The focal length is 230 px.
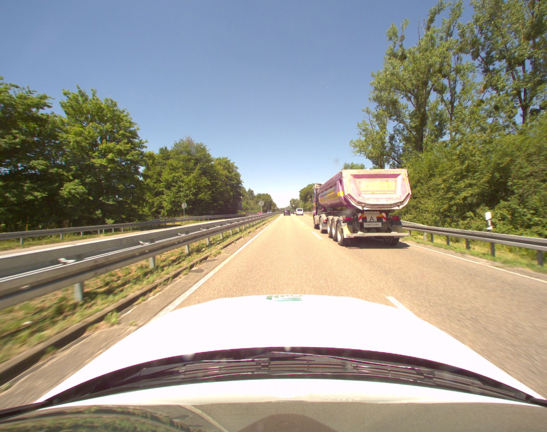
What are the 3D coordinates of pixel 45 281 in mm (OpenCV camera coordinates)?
(-2966, 836, 3096)

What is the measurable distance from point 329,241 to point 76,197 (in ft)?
66.8

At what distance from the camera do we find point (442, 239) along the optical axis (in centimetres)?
1171

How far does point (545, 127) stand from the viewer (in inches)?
363

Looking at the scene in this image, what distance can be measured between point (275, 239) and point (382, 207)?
605cm

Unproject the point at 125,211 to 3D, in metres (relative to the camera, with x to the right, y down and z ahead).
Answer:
(-13.26, -0.44, 20.82)

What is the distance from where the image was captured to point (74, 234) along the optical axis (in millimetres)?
18134

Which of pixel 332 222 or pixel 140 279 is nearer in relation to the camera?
pixel 140 279

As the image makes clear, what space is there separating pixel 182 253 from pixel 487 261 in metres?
9.44

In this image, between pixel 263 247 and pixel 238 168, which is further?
pixel 238 168

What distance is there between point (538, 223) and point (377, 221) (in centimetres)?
641

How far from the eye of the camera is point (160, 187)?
128ft

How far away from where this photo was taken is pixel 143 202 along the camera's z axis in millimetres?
24122

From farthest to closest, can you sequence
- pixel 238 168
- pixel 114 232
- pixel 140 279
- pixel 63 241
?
pixel 238 168, pixel 114 232, pixel 63 241, pixel 140 279

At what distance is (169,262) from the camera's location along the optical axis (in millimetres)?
6531

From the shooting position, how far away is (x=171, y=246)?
20.2 feet

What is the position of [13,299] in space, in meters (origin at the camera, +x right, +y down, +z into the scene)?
(-2.89, 0.91, 2.66)

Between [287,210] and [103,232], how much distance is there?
49.4 m

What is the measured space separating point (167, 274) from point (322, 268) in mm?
3734

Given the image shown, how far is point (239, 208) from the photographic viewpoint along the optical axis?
7398 cm

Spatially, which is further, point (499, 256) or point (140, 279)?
point (499, 256)

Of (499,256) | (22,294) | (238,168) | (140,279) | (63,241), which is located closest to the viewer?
(22,294)

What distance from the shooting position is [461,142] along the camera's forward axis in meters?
12.1
